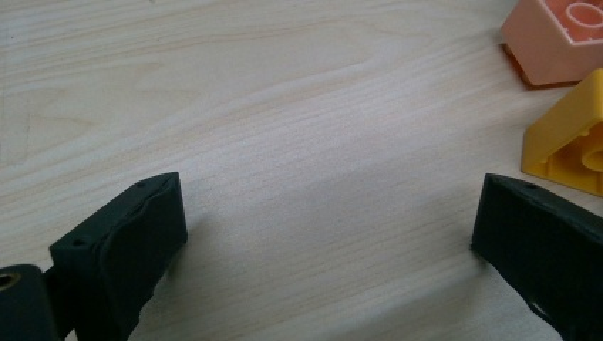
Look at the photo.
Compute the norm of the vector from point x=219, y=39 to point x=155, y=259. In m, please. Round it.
0.10 metres
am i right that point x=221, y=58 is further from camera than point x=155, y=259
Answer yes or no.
Yes
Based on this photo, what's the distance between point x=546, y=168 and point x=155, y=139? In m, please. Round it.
0.14 metres
